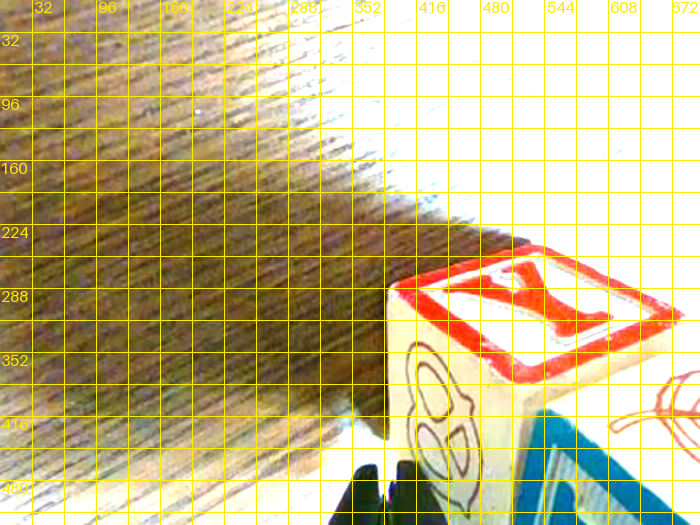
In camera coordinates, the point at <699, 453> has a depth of 2 inches.
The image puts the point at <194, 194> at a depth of 3 inches.
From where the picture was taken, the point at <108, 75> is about 3 inches away.
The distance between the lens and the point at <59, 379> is 3 inches.
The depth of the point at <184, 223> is 3 inches.
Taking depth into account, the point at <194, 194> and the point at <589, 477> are 2 inches apart.
